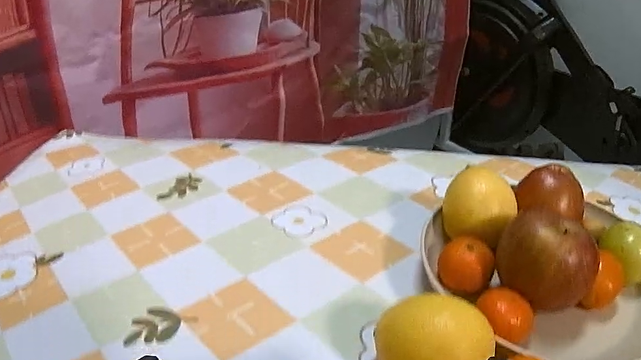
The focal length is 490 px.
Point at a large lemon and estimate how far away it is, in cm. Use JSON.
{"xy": [434, 342], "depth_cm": 22.5}
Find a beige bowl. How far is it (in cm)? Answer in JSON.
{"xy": [630, 334], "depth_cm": 27.8}
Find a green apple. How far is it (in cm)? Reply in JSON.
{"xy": [626, 239], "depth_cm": 30.3}
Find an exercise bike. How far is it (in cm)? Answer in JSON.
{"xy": [514, 92], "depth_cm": 126.8}
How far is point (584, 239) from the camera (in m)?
0.27
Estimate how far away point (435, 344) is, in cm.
22.5
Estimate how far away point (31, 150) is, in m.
0.68
